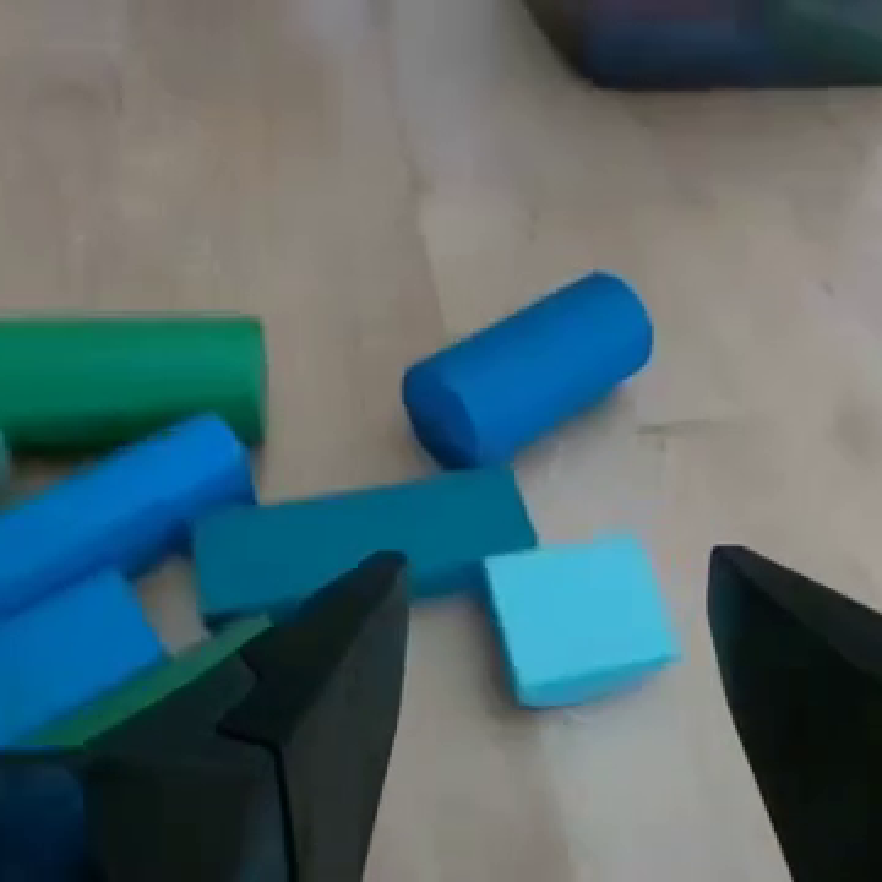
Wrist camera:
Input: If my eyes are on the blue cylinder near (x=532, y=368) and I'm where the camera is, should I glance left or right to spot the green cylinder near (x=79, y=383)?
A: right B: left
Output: B
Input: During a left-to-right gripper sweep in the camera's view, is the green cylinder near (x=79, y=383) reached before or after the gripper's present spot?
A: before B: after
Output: A
